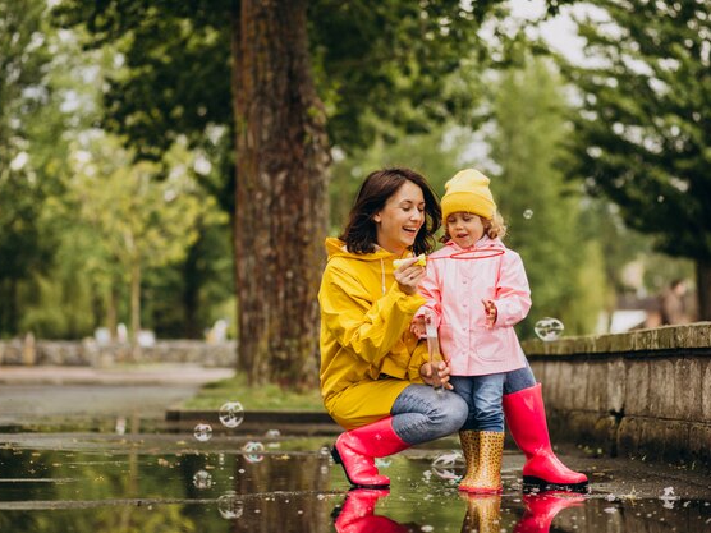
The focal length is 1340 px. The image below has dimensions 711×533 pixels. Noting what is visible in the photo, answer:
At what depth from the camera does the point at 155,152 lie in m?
26.6

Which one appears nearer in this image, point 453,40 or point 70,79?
point 453,40

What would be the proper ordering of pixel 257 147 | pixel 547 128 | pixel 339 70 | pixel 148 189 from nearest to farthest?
pixel 257 147
pixel 339 70
pixel 148 189
pixel 547 128

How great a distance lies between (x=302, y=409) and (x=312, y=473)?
6038 mm

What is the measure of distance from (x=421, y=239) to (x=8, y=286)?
1668 inches

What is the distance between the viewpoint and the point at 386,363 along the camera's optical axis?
657cm

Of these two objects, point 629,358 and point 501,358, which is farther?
point 629,358

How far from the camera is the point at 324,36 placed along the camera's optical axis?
22.8m

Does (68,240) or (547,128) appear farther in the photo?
(547,128)

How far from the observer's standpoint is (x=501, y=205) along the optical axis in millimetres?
61569

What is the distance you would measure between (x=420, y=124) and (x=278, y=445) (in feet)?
56.0

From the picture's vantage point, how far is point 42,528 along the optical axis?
518 cm

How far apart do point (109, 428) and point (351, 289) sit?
6.61 metres

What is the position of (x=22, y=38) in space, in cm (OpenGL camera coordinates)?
(-1085, 741, -4382)

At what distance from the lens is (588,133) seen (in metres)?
28.2

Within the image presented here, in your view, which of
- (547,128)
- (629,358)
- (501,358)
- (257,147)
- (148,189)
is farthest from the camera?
(547,128)

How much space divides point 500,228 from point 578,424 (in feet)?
14.4

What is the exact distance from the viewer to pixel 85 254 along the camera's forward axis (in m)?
45.7

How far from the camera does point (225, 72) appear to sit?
24.5 meters

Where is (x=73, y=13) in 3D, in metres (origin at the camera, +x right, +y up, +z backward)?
(-4.62, 4.15, -22.03)

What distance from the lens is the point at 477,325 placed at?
6396mm

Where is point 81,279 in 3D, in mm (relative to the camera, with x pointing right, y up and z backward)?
(-10051, -469, -49289)

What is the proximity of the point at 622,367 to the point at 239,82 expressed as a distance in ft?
33.0
